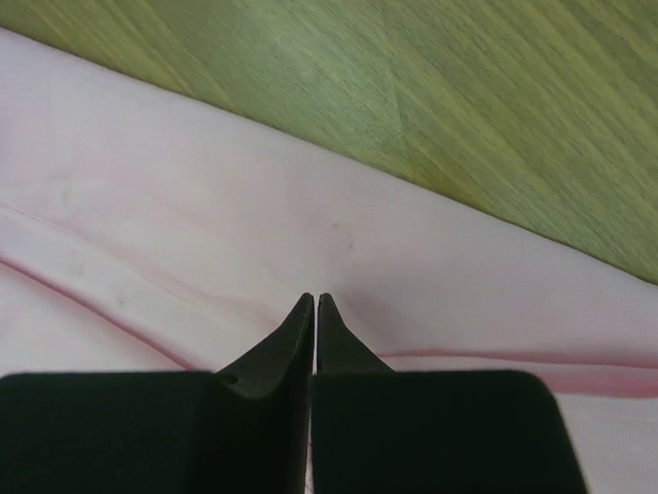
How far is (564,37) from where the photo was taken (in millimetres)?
144

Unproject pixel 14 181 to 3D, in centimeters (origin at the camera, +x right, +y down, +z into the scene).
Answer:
(-16.7, -3.6, 21.0)

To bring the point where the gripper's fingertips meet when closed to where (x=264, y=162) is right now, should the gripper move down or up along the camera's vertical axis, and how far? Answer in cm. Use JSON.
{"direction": "up", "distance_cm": 5.7}

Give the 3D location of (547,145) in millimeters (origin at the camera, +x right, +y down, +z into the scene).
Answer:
(82, -39, 152)

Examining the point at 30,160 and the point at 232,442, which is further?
the point at 30,160

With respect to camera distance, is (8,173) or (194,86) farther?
(8,173)

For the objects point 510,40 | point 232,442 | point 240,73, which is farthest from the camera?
point 240,73

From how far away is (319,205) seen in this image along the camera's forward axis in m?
0.175

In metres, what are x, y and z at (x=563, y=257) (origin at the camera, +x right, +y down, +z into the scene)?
(0.092, 0.003, 0.158)

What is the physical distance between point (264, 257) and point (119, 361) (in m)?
0.106

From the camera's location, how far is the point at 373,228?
174 millimetres

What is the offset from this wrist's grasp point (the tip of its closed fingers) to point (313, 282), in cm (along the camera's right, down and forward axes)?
(-0.2, -0.5, 3.4)

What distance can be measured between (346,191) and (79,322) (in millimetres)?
163

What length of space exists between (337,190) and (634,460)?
169mm

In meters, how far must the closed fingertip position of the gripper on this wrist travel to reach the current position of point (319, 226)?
0.041

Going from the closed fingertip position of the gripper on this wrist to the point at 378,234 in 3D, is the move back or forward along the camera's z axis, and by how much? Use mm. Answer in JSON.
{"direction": "forward", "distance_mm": 25}

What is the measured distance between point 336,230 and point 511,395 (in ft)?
0.481

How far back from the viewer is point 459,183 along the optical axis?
0.163 m

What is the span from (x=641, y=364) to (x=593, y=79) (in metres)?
0.112

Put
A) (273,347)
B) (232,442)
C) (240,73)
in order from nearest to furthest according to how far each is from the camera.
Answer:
1. (232,442)
2. (273,347)
3. (240,73)

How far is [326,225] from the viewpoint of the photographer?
17.7 centimetres

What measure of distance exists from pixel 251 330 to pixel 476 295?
10.4 centimetres

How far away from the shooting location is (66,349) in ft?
0.732

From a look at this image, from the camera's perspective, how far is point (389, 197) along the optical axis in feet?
0.556

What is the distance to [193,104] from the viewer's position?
181mm

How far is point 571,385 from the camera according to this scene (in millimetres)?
168

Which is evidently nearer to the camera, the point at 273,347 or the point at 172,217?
the point at 273,347
